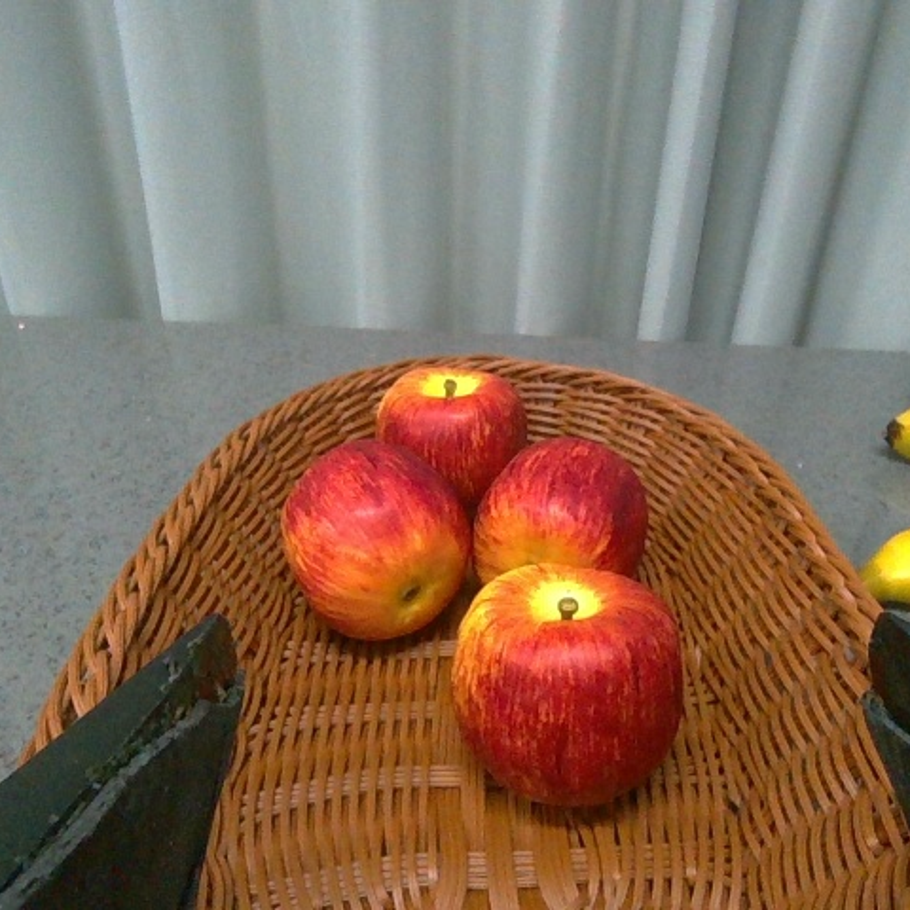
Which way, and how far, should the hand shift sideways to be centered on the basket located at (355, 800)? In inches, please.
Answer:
left: 1.8
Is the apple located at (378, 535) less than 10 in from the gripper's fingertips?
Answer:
Yes.
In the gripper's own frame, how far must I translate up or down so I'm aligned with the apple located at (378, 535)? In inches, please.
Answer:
down: 3.4
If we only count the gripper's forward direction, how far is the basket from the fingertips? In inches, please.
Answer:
2.8
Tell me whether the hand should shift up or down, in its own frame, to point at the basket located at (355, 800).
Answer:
down
